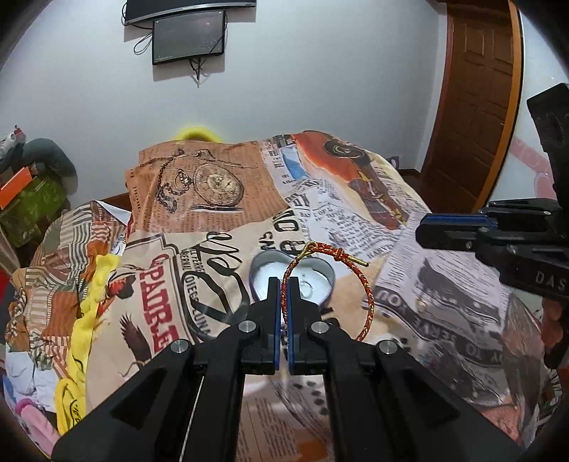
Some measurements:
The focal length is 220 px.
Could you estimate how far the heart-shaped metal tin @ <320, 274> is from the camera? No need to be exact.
26cm

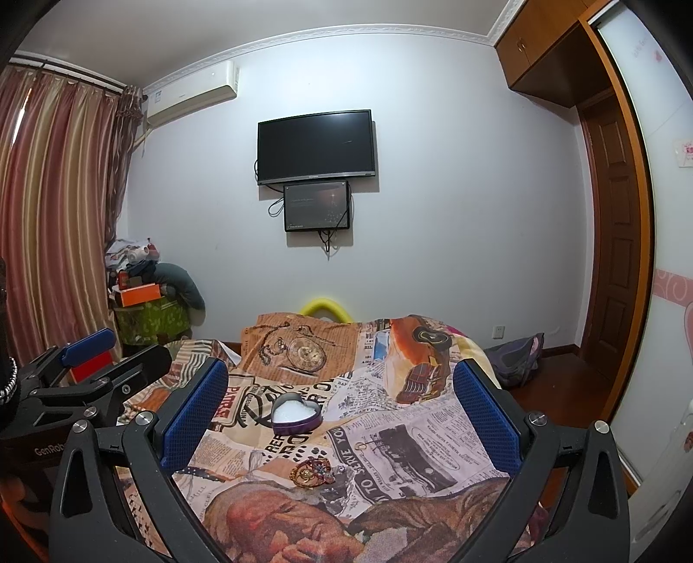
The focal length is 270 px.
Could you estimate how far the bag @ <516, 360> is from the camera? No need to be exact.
132cm

